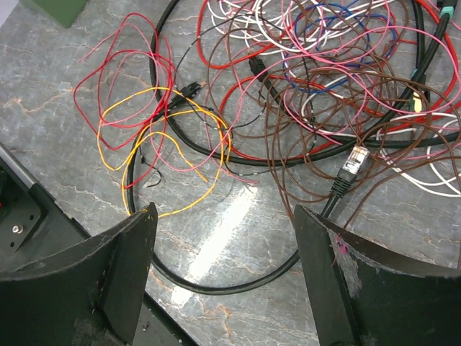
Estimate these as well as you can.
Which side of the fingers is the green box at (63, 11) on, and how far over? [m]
left: 0.232 m

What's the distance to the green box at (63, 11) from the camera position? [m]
approximately 0.396 m

